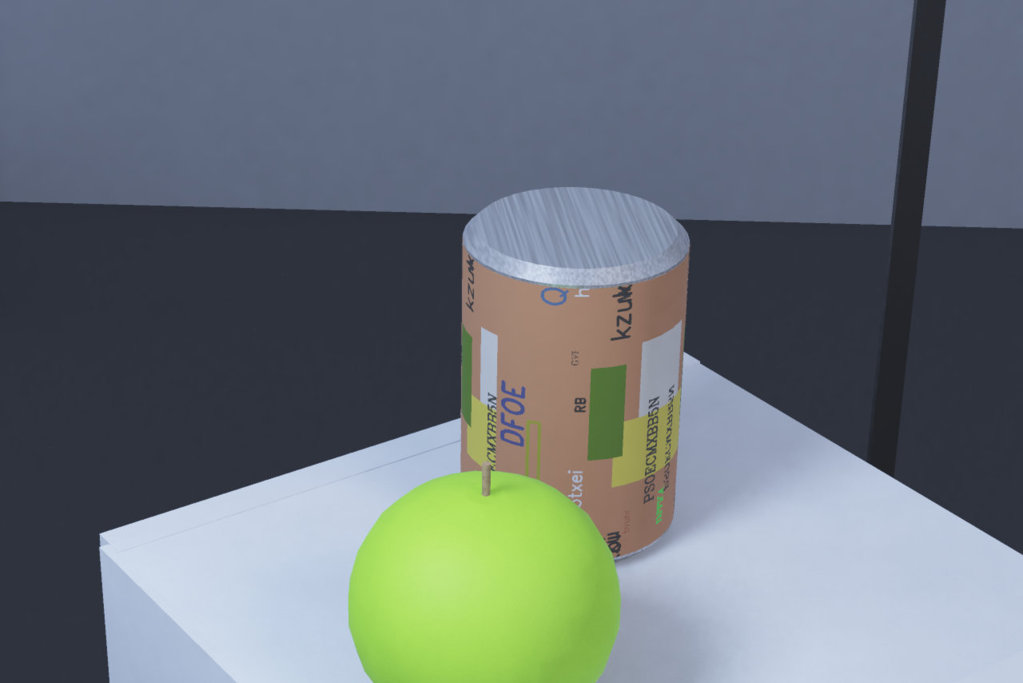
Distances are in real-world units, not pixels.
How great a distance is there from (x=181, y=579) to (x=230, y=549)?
2.4cm

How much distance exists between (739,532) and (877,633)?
7.2 cm

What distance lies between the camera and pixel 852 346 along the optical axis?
3619 millimetres

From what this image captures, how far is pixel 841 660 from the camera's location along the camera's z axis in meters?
0.698

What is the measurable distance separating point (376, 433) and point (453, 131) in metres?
0.855

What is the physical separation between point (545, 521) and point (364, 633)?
6.1 cm

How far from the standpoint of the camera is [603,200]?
742 mm

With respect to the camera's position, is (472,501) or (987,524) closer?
(472,501)

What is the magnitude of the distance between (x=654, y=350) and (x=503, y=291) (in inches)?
2.10

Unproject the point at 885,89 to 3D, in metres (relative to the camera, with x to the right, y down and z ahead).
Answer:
(0.664, -0.447, 3.951)

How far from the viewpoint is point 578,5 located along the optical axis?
3.895m

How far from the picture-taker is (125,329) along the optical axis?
362.8cm

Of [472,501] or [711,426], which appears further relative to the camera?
[711,426]

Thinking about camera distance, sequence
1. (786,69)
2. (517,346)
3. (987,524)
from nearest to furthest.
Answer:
(517,346)
(987,524)
(786,69)

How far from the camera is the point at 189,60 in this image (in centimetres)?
395.8

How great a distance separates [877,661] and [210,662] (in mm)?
209

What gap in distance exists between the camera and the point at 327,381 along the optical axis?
3.475m

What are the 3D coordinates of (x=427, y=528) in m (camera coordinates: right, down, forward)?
(-0.024, 0.053, 0.630)

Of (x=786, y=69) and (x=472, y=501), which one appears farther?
(x=786, y=69)

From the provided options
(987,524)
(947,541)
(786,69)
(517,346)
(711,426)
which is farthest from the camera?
(786,69)

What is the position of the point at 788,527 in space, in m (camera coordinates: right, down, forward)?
(0.096, 0.064, 0.768)

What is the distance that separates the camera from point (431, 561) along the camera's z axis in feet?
2.042

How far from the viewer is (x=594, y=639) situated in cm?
63.2
